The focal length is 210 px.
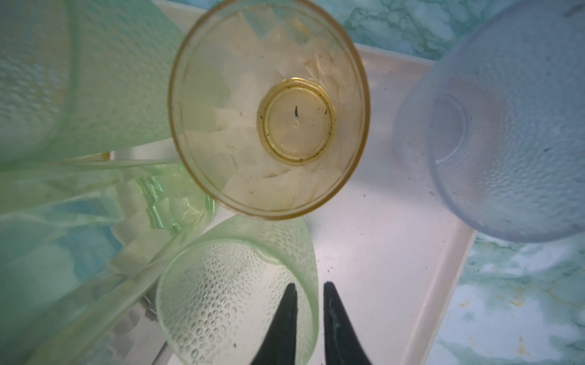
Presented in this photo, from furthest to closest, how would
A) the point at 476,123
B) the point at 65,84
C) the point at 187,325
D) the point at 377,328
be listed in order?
the point at 377,328 → the point at 476,123 → the point at 187,325 → the point at 65,84

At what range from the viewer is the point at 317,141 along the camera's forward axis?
14.7cm

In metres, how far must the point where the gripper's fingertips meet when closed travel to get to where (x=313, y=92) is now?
0.114

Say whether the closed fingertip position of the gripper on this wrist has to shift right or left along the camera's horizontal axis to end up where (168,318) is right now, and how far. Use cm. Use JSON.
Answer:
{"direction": "left", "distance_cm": 6.2}

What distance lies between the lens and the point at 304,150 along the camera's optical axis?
0.490 ft

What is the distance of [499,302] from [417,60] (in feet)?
0.613

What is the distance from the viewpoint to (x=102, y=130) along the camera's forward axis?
0.072 metres

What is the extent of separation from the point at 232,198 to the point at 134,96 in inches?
1.94

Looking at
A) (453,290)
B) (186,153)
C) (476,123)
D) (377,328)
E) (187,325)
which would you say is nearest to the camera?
(186,153)

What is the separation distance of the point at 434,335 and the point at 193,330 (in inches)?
6.97

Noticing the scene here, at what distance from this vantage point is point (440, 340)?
174 millimetres

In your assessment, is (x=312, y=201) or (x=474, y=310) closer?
(x=312, y=201)

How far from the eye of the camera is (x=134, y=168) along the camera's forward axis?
10.6 centimetres

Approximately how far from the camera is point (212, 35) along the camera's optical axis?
0.073m

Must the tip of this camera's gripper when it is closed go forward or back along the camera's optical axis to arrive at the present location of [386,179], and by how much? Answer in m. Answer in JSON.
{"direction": "forward", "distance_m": 0.056}

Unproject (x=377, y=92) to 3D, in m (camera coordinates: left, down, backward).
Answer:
(-0.048, -0.055, -0.140)

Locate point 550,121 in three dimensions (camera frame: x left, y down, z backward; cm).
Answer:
(-10.5, -2.3, -8.9)

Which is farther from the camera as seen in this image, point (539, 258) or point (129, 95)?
point (539, 258)

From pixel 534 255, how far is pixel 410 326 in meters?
0.107

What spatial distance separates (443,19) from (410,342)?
0.230 m

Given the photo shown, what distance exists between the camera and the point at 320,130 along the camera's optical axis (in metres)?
0.145

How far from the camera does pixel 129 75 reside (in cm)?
7.0

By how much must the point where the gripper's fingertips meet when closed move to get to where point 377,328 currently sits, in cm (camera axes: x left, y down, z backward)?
(-6.0, 7.0, -7.9)

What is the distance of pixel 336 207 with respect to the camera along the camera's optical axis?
0.158 meters

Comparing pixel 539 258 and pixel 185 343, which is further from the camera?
pixel 539 258

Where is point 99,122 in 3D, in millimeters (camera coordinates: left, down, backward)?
(70, -17, -68)

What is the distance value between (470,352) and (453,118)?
0.185 metres
